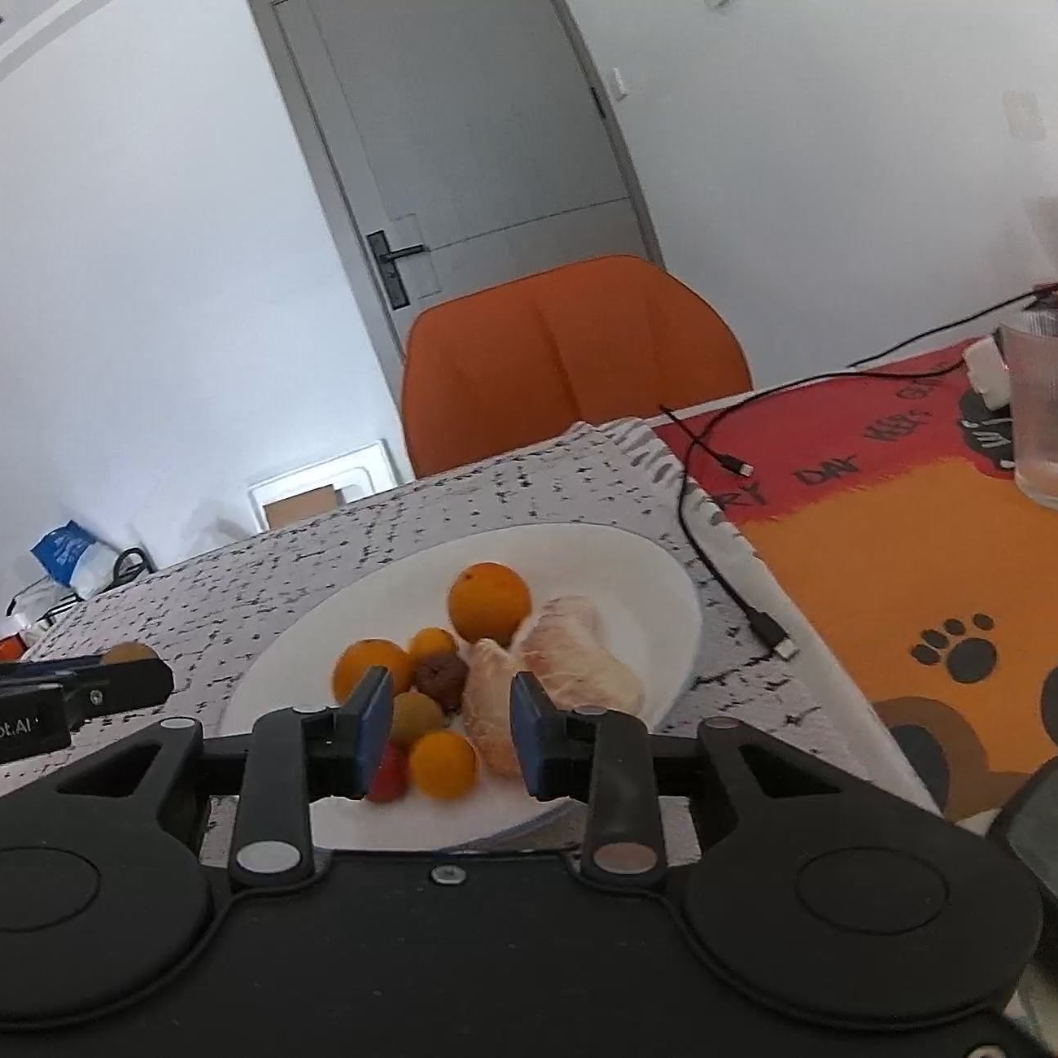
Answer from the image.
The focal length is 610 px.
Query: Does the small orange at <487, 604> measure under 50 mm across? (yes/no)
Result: yes
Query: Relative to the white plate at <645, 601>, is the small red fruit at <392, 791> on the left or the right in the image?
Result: left
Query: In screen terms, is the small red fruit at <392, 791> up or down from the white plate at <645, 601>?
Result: down
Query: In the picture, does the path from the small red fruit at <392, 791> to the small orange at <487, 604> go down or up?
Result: up
